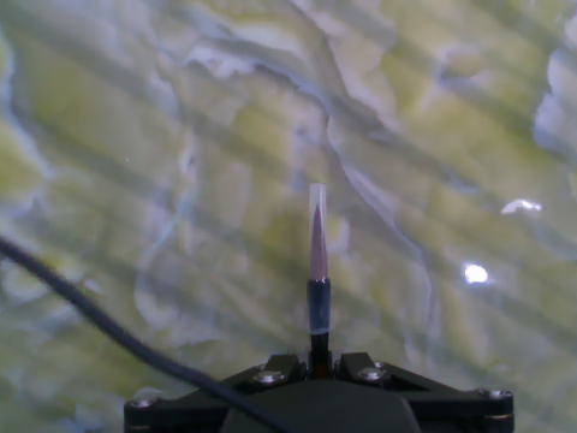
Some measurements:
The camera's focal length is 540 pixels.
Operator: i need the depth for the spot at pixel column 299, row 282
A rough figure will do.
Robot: approx. 0.27 metres
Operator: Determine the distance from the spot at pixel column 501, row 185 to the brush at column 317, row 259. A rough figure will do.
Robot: approx. 0.10 metres
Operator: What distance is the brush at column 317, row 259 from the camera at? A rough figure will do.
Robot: approx. 0.26 metres
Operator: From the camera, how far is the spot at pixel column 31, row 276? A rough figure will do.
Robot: approx. 0.27 metres
